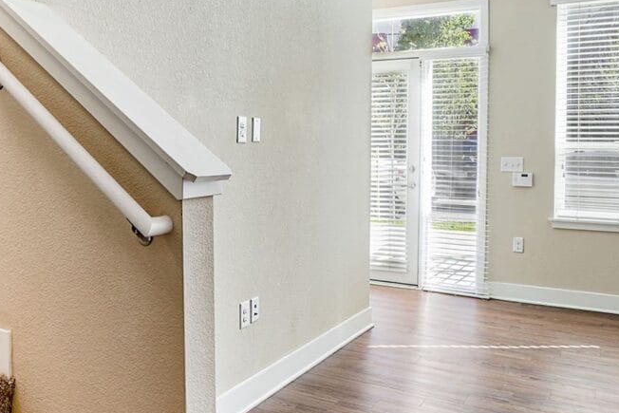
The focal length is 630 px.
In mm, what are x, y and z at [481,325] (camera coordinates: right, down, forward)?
(1147, 797, 4627)

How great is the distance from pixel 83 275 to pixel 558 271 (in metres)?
4.43

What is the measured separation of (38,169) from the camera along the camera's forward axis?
62.6 inches

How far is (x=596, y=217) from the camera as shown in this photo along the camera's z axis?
511 centimetres

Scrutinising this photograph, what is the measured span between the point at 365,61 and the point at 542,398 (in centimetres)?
215

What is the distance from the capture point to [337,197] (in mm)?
3775

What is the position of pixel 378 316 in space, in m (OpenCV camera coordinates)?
(0.46, 0.78, 4.73)

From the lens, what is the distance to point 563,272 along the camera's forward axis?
5.21m

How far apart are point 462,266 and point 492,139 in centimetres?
108

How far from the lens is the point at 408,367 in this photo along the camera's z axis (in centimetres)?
367

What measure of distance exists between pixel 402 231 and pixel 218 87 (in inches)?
131

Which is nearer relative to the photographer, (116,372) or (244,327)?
(116,372)

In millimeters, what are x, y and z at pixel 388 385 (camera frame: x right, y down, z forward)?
(380, 902, 3385)

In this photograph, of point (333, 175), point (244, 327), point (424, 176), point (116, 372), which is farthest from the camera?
point (424, 176)

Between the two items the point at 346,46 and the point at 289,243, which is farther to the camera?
the point at 346,46

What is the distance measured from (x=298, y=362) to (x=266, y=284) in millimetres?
602

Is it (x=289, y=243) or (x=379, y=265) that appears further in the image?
(x=379, y=265)

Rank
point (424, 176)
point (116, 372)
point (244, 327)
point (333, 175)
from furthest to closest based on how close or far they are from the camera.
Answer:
1. point (424, 176)
2. point (333, 175)
3. point (244, 327)
4. point (116, 372)

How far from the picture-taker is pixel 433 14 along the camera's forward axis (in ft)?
17.9

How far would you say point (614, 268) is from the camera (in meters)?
5.06

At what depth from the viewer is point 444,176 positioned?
5.52 m

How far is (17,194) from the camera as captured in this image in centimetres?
163

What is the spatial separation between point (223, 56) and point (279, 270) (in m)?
1.10
